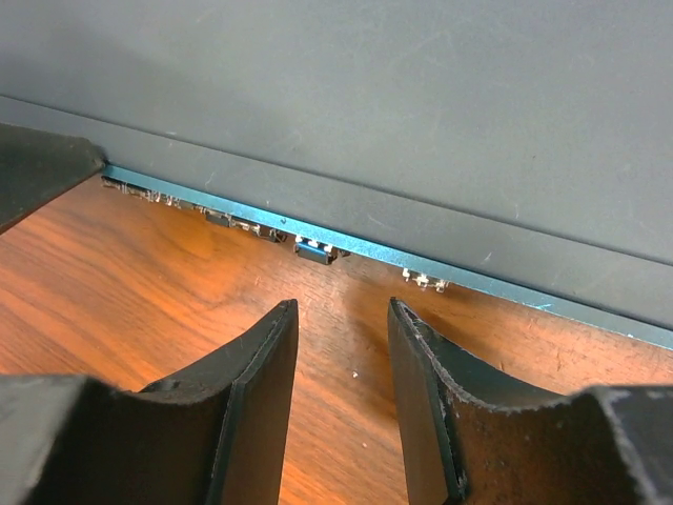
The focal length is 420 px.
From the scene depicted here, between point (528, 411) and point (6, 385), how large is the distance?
48mm

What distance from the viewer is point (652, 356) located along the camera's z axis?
14.1 centimetres

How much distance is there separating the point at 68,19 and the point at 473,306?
0.654 feet

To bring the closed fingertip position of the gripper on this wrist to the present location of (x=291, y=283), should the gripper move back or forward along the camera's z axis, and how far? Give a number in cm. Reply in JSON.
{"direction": "forward", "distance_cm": 3.5}

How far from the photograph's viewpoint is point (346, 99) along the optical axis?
0.129 meters

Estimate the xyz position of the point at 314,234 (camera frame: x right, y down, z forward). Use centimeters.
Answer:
(-1.0, -0.8, 13.4)

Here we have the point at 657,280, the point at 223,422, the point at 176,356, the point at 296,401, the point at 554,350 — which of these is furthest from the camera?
the point at 176,356

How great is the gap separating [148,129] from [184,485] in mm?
139

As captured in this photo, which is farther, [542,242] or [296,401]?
[296,401]

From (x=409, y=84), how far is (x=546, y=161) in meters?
0.045

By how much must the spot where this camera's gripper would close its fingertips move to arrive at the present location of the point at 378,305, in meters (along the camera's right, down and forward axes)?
(0.015, 0.001, 0.023)

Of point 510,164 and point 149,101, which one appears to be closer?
point 510,164

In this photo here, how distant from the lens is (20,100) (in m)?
0.177

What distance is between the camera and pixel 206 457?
5.7 centimetres

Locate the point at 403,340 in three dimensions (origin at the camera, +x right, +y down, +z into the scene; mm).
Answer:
(15, 21, 109)

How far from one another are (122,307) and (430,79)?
0.188m

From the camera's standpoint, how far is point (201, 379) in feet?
0.255

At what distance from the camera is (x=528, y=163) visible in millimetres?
112

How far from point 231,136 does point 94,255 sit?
13.1 cm

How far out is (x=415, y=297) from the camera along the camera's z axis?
16.7cm

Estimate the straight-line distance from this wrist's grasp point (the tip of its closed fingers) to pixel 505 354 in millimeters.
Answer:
65

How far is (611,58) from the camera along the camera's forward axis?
0.105 m

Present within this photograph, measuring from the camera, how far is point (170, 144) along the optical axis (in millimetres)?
152

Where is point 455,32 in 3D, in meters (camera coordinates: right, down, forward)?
(0.032, -0.065, 0.118)

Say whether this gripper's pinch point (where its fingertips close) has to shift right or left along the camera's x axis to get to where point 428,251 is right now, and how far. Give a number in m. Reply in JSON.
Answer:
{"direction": "right", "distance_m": 0.026}

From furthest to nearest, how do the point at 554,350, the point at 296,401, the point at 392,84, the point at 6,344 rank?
the point at 6,344
the point at 296,401
the point at 554,350
the point at 392,84
